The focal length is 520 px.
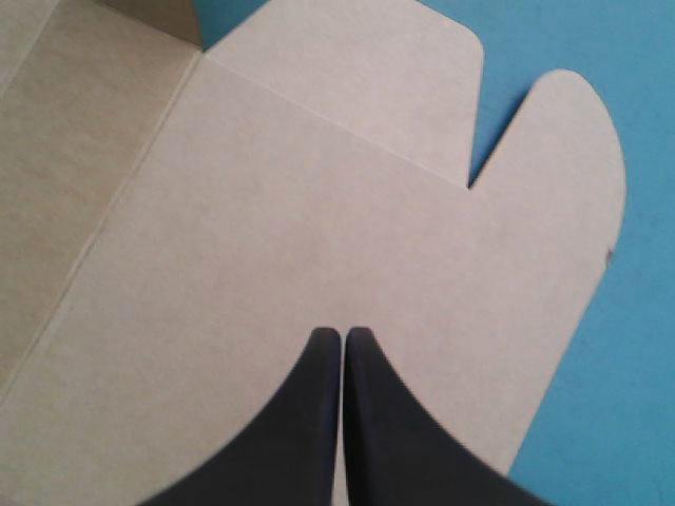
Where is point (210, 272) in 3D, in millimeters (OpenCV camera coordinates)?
(-76, 27, 318)

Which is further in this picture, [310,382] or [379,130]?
[379,130]

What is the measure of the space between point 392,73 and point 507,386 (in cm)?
21.1

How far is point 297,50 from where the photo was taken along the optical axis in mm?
334

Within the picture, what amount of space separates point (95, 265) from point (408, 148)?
20.5cm

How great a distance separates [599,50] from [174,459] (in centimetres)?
37.0

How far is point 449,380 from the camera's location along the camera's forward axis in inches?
12.69

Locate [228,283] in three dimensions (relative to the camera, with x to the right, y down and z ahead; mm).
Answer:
(-66, 33, 318)

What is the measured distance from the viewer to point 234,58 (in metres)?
0.331

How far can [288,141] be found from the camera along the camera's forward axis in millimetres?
328

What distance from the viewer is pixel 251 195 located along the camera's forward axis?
324mm

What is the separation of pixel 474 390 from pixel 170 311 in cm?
19.1

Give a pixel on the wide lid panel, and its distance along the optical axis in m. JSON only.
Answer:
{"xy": [317, 242], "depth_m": 0.324}

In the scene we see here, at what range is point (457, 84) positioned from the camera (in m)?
0.340

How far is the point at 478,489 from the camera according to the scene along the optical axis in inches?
2.46

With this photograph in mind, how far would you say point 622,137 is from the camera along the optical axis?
0.343 metres

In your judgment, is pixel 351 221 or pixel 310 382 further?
pixel 351 221
